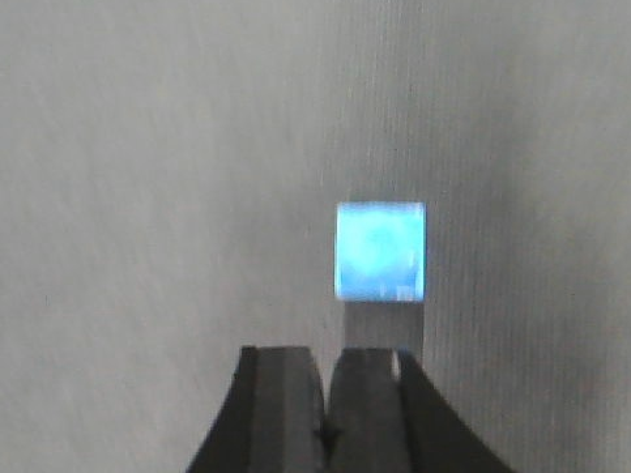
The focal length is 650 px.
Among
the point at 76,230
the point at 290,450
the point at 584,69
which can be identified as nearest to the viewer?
the point at 290,450

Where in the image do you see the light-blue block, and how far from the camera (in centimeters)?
(383, 252), 22.7 centimeters

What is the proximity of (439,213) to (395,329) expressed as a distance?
0.05 meters

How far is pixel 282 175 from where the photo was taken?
10.88 inches

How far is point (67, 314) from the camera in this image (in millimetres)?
282

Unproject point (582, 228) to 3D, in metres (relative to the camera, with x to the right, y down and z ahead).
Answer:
(0.105, -0.003, 0.256)

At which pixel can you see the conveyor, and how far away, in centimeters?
(103,165), 28.9 centimeters

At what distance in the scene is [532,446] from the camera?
24.9 centimetres

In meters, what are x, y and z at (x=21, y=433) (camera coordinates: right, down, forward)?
(-0.123, 0.082, 0.277)

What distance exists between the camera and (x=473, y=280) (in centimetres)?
25.9

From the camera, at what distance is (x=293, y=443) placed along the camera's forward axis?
0.09 m

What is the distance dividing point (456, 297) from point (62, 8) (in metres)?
0.22

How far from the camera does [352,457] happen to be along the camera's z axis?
0.304 feet

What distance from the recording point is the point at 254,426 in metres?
0.10

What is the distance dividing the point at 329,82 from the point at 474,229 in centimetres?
8.8

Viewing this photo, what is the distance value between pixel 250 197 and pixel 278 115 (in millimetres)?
38

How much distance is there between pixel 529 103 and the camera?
265 mm

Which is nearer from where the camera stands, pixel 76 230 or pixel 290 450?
pixel 290 450
